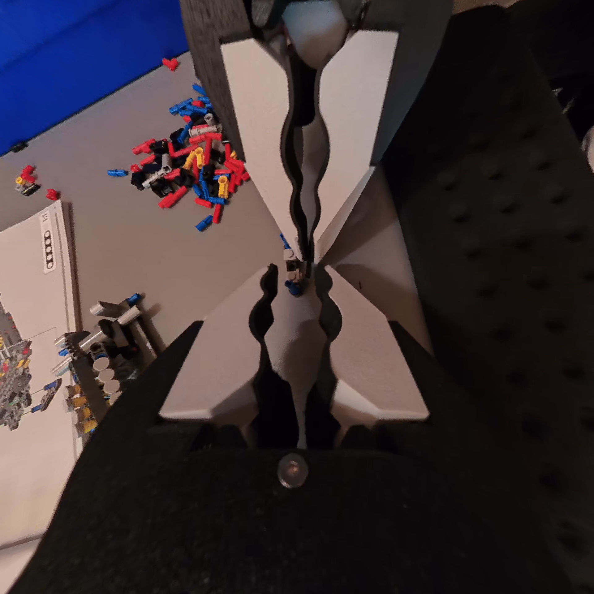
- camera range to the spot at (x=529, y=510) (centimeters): 10.8
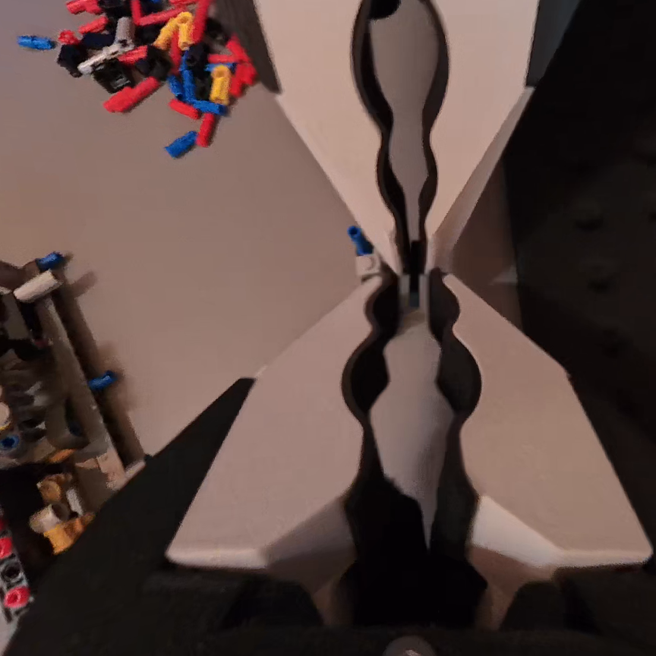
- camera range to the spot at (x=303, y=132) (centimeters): 12.5
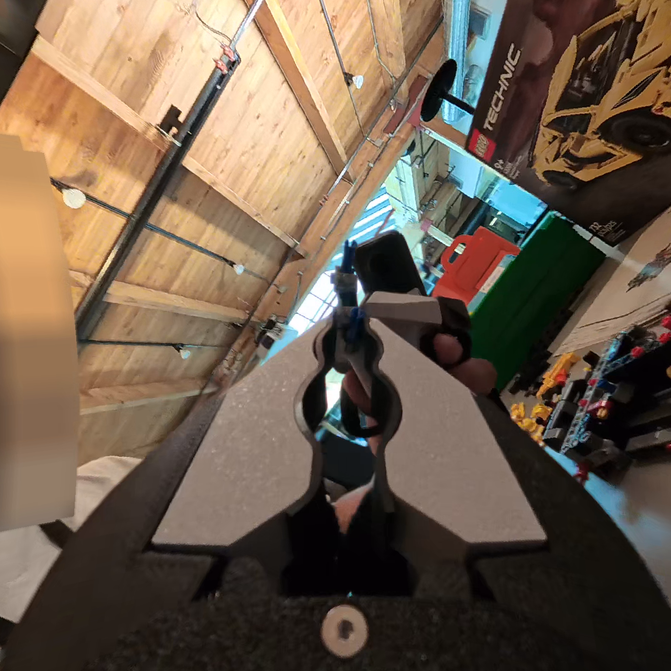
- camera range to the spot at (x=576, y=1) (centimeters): 36.0
